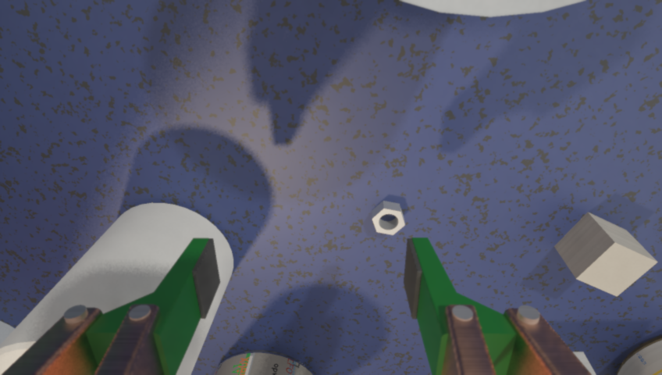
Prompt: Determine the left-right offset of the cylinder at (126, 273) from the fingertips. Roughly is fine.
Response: 7 centimeters to the left

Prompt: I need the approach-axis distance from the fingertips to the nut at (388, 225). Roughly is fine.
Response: Approximately 5 centimeters

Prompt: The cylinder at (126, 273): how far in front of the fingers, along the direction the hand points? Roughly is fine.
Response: Approximately 1 centimeter

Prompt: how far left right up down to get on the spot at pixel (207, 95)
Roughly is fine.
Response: 4 centimeters to the left, then 4 centimeters up

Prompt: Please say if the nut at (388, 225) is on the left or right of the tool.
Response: Right

